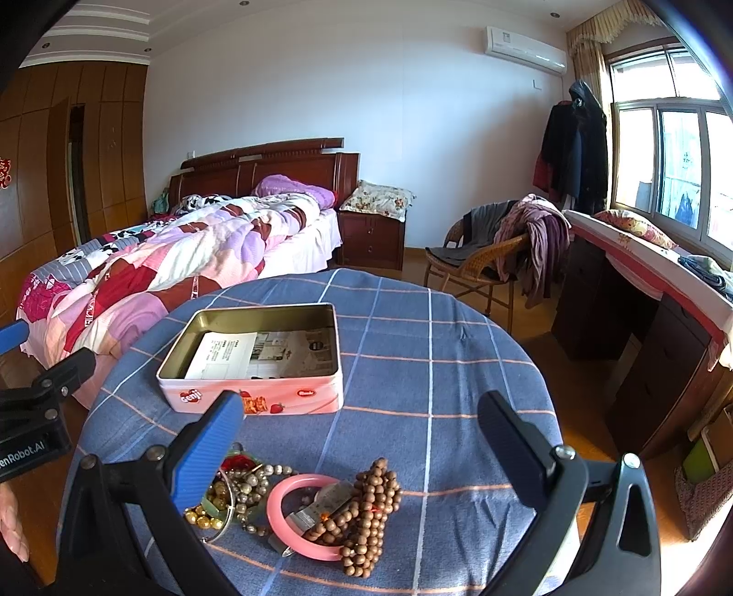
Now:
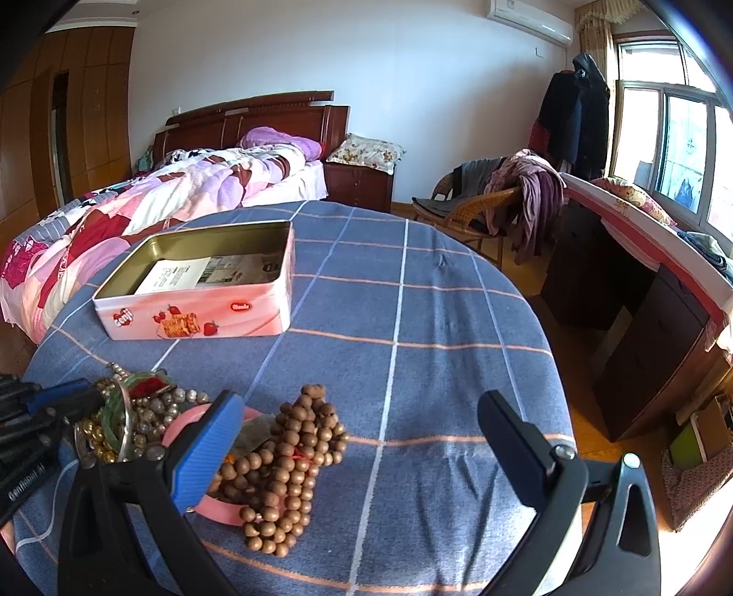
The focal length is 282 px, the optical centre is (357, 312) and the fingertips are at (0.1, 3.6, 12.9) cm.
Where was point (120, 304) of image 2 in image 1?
[189, 385]
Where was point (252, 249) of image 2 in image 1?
[295, 326]
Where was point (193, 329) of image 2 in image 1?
[260, 408]
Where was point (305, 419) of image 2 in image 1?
[377, 484]
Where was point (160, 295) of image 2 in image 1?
[231, 382]
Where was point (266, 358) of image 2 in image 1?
[329, 432]
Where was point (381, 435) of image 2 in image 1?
[425, 488]
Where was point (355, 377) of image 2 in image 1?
[402, 445]
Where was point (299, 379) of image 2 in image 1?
[359, 449]
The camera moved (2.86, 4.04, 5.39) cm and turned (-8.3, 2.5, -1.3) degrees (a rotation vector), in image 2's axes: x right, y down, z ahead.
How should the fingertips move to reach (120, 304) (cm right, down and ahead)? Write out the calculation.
In image 1: (189, 385)
Lens distortion: too large to triangulate
Depth ≈ 17.6 cm
Right of the camera ≈ -20.2 cm
Down from the camera ≈ -0.7 cm
From the fingertips = (right, down, depth) - fingertips = (-20.2, -0.7, 17.6) - (0.1, 3.6, 12.9) = (-20.3, -4.3, 4.7) cm
Would the fingertips close on that exact spot? no
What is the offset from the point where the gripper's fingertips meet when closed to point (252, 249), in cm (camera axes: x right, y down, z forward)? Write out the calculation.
In image 1: (295, 326)
Lens distortion: too large to triangulate
Depth ≈ 32.4 cm
Right of the camera ≈ -13.0 cm
Down from the camera ≈ -7.8 cm
From the fingertips = (right, down, depth) - fingertips = (-13.0, -7.8, 32.4) - (0.1, 3.6, 12.9) = (-13.1, -11.4, 19.5) cm
Would the fingertips close on that exact spot? no
